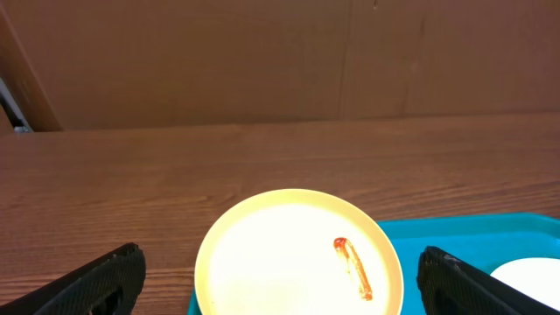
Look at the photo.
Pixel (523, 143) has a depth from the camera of 52.4cm.
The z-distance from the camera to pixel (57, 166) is 48.7cm.
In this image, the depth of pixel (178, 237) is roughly 33.5cm.
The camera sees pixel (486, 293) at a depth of 6.5cm.
